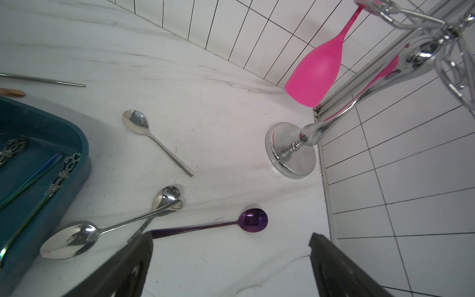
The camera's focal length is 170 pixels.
[request] How far should the hand move laterally to line up with the purple spoon at [251, 221]? Measure in cm.
[reply] Right: 3.6 centimetres.
[request] How far should the hand move laterally to line up with the small silver spoon at [134, 119]? Measure in cm.
[reply] Left: 18.3 centimetres.
[request] how much further forward from the jaw tips to the purple spoon at [251, 221]
Measure in cm.
[reply] Approximately 15.6 centimetres.
[request] What depth does the camera see the small silver spoon at [134, 119] at? Measure in cm.
[reply] Approximately 31.2 centimetres.
